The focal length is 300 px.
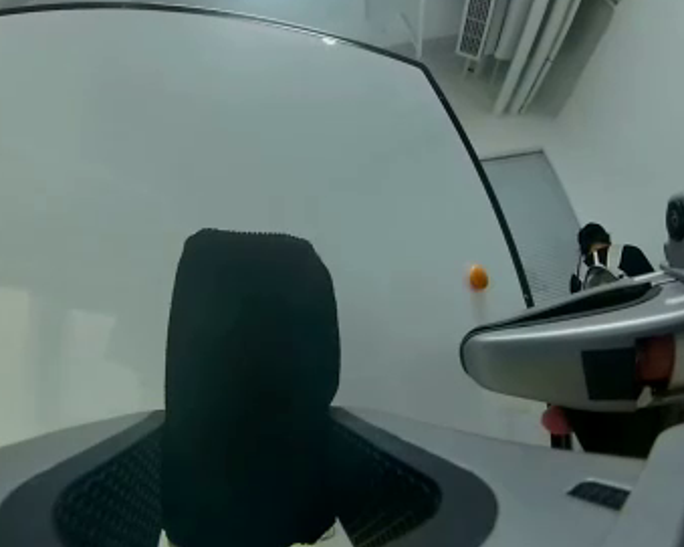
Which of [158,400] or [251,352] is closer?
[251,352]

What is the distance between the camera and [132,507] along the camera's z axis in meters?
0.07

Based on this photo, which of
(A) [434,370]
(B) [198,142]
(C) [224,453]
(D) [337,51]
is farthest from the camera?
(D) [337,51]

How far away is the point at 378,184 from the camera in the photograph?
36.9 cm

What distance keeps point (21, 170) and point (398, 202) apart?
0.41 m

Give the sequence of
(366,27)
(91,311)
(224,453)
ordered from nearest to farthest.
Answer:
(224,453) < (91,311) < (366,27)

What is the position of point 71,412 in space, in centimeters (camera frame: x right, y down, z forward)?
(-18.2, 10.4, 14.9)

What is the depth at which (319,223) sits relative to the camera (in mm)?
306

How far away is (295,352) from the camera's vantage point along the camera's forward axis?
10.6 centimetres

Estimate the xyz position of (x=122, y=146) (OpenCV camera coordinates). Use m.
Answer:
(-0.205, -0.125, 0.226)

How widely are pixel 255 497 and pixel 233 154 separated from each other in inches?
11.48

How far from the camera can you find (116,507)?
5.9 cm

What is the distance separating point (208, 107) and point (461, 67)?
3225 mm

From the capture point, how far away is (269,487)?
0.314ft

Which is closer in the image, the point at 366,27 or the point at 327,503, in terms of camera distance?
the point at 327,503

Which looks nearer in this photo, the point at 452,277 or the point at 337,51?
the point at 452,277

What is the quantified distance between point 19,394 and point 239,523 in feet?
0.63

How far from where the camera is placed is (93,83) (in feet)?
0.75

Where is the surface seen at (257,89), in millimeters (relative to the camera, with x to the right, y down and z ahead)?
(-97, -233, 335)

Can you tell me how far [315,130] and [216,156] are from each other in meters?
0.14

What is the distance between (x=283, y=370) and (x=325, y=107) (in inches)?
14.88

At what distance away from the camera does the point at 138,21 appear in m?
0.29

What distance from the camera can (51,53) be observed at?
20.8cm
